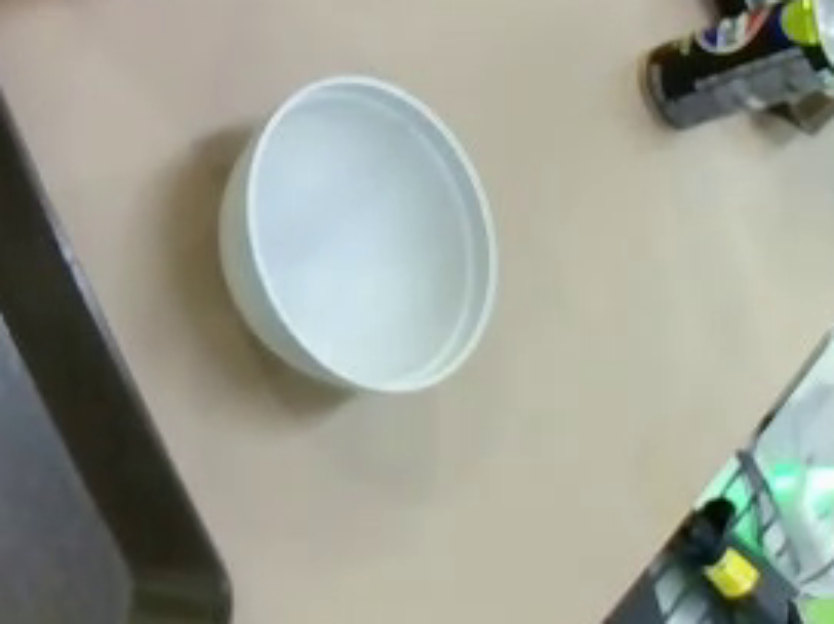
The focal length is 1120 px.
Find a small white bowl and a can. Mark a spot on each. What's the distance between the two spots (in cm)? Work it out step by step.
Small white bowl: pixel (358, 256), depth ≈ 43.4 cm
Can: pixel (777, 56), depth ≈ 54.9 cm
Difference in the image plane ≈ 23.2 cm
Depth difference = 54.9 − 43.4 = 11.5 cm
Total distance = √(difference in the image plane² + depth difference²) = √(23.2² + 11.5²) = 25.9 cm
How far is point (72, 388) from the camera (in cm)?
34.8
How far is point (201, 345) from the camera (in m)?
0.397
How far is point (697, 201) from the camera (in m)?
0.630
